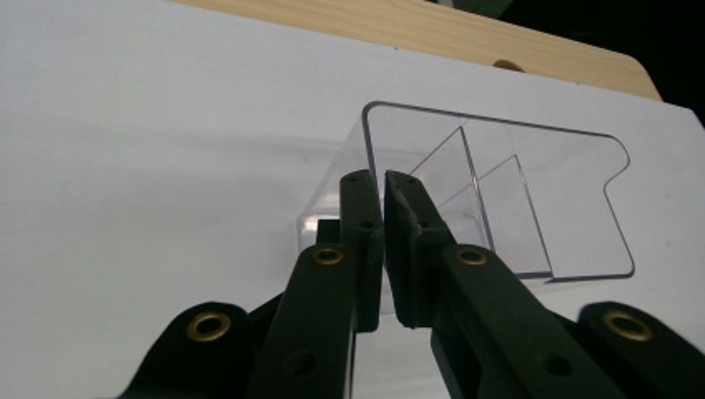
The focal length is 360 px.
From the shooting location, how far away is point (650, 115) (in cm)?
38.4

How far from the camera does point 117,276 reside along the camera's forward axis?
0.532ft

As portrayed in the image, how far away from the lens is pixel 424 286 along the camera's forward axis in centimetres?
8.4

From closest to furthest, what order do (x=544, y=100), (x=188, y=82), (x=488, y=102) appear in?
1. (x=188, y=82)
2. (x=488, y=102)
3. (x=544, y=100)

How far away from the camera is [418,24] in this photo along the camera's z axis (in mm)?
343

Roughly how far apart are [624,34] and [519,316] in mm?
1278

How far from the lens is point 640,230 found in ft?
1.002

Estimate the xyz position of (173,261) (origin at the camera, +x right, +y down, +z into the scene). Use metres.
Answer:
(-0.086, 0.030, 0.173)

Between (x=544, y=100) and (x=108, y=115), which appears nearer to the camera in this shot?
(x=108, y=115)

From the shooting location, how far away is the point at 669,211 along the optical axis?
33.0cm

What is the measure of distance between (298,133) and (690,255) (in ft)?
1.163

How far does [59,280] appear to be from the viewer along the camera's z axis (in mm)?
154

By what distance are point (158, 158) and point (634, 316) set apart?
0.203m

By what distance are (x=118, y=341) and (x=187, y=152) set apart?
0.098 m

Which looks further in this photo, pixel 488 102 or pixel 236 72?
pixel 488 102

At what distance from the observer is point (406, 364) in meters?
0.192

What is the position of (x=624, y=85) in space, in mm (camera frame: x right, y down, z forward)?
(327, -138, 431)

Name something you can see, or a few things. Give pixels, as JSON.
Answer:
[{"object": "clear divided organizer", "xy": [534, 200]}]
